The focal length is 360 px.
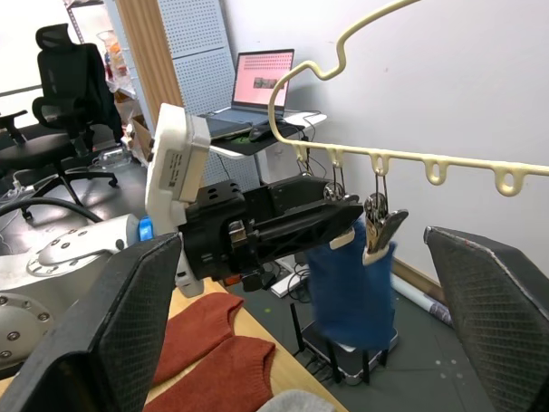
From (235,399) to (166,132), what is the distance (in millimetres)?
303

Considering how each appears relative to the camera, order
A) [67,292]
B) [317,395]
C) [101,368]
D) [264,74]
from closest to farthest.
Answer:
[101,368], [67,292], [317,395], [264,74]

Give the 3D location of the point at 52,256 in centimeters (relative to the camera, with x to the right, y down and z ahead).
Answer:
(-13.5, 3.1, 21.3)

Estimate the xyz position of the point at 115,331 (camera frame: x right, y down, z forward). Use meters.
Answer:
(-0.029, 0.023, 0.064)

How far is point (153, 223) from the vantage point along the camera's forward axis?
0.199 m

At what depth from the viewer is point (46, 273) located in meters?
0.199

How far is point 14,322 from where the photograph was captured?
0.196 m

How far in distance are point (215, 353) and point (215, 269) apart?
0.799ft

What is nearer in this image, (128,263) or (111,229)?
(128,263)

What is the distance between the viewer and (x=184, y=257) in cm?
20.6

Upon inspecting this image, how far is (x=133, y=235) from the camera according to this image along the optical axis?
0.232 m

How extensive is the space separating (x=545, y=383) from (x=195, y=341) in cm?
42.0

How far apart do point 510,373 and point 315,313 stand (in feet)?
0.934

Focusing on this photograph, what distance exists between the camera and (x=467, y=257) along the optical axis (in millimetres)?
85

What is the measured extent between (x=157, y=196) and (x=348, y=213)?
115mm

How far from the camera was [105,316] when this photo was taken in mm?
63

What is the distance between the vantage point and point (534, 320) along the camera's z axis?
6.3cm

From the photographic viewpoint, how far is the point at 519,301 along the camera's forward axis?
0.219 feet

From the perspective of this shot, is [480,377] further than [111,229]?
No

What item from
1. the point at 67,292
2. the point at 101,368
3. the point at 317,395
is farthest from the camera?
the point at 317,395

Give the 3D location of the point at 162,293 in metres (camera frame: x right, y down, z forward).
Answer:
(-0.028, 0.022, 0.088)

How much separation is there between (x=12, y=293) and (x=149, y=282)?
6.51 inches

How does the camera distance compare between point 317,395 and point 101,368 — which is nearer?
point 101,368
